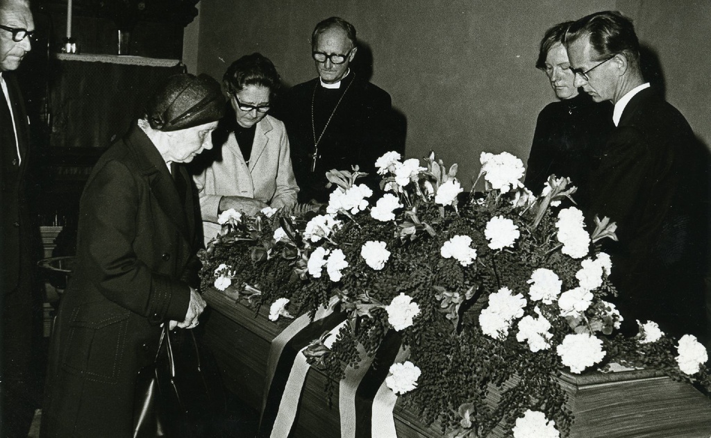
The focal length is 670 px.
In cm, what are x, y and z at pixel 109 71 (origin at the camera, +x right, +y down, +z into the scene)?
(-212, -127, 577)

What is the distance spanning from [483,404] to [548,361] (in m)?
0.20

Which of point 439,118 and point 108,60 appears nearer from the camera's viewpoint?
point 439,118

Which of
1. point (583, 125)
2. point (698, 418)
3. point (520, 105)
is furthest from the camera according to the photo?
point (520, 105)

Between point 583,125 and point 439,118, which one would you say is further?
point 439,118

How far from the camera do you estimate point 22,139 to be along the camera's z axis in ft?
10.0

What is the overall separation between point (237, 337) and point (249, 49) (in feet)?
16.9

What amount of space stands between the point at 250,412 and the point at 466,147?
8.26ft

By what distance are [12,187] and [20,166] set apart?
0.35 feet

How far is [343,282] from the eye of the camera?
207cm

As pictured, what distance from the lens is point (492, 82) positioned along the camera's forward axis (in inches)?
165

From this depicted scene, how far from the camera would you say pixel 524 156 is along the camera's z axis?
3.98 metres

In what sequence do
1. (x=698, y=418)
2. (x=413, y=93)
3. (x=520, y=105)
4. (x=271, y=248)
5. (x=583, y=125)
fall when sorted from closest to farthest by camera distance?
(x=698, y=418) → (x=271, y=248) → (x=583, y=125) → (x=520, y=105) → (x=413, y=93)

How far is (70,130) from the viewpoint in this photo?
18.8 ft

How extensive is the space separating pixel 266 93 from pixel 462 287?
1.70 m

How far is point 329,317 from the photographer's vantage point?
2211mm

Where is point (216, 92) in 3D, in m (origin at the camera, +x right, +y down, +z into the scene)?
(-0.46, -0.42, 2.23)

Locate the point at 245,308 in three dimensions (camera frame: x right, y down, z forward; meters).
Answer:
(-0.41, 0.33, 2.47)

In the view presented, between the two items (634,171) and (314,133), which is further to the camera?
(314,133)

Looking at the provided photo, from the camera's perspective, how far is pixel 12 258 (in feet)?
9.64

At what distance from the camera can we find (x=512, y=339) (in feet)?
5.75

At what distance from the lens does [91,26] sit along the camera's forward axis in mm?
6684

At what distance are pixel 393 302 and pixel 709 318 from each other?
1.83 m
